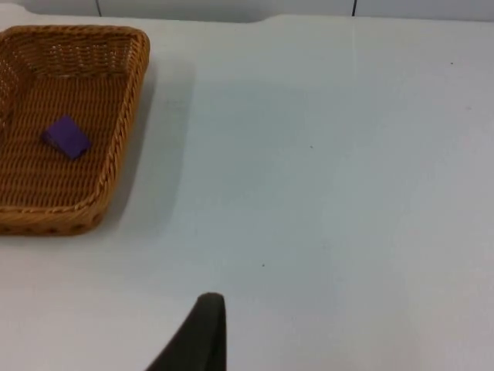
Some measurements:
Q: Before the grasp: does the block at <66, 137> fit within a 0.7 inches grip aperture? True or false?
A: false
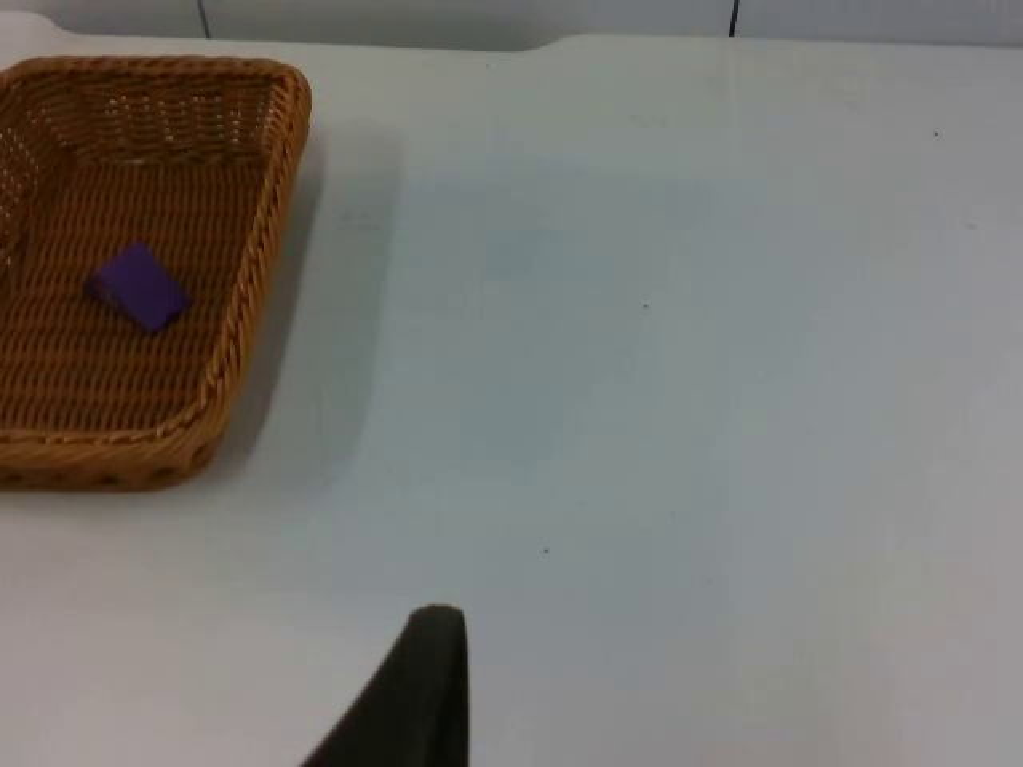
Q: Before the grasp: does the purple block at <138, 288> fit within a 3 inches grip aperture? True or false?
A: true
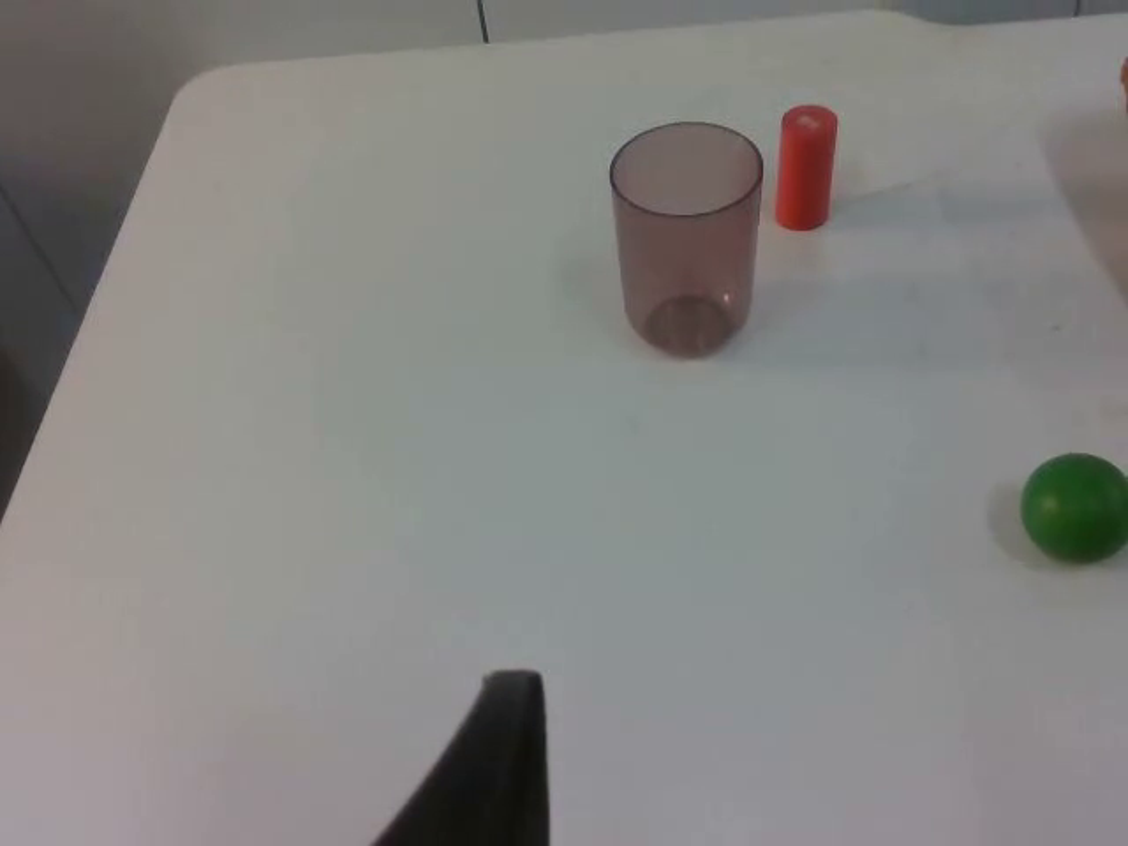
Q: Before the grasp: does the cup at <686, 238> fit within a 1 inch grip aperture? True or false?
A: false
